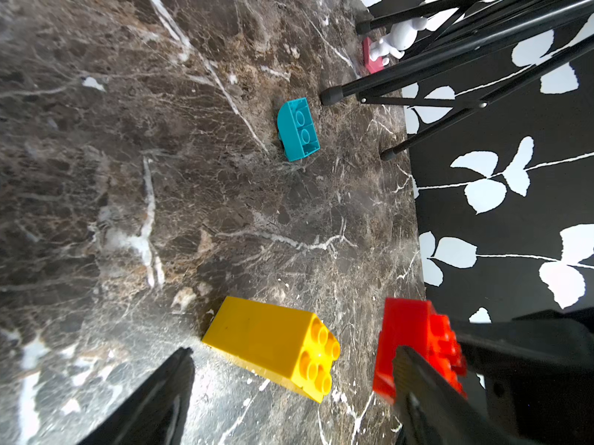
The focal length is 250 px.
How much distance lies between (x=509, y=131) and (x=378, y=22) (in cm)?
41.2

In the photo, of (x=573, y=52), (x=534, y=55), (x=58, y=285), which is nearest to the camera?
(x=58, y=285)

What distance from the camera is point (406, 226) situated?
1.850 ft

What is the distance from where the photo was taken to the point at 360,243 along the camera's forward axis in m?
0.369

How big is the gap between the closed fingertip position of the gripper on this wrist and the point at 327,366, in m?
0.051

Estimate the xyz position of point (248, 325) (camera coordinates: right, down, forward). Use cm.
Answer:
(-2.9, 5.7, 14.9)

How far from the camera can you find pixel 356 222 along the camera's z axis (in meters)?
0.363

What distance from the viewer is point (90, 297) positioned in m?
0.119

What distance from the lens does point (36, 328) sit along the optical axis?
0.105m

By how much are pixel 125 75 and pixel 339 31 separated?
1.094ft

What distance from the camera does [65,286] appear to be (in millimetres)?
112

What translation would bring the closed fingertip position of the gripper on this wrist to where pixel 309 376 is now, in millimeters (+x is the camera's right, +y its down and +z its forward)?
(8, 22, 28)

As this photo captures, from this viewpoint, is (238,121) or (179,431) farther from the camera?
(238,121)

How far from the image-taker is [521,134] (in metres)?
0.567

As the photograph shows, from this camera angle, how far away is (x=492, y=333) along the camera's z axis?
0.127m

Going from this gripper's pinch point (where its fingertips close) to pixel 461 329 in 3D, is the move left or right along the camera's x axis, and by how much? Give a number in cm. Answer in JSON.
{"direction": "right", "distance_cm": 8.6}

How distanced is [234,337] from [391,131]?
0.509m

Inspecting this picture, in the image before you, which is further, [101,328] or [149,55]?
[149,55]

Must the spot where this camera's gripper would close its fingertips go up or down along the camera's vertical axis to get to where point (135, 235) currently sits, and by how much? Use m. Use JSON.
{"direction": "up", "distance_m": 0.041}

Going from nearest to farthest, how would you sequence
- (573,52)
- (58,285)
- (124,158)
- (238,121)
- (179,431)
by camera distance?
(179,431) < (58,285) < (124,158) < (238,121) < (573,52)

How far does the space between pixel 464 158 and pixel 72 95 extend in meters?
0.744

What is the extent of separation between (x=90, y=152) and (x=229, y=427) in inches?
7.30

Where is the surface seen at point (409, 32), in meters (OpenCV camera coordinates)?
(0.170, -0.271, 0.378)

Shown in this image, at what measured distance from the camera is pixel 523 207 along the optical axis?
22.85 inches

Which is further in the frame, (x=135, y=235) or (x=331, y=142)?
(x=331, y=142)

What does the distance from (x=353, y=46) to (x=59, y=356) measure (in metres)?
0.481

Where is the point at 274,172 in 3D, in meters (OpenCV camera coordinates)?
(-0.021, -0.043, 0.231)
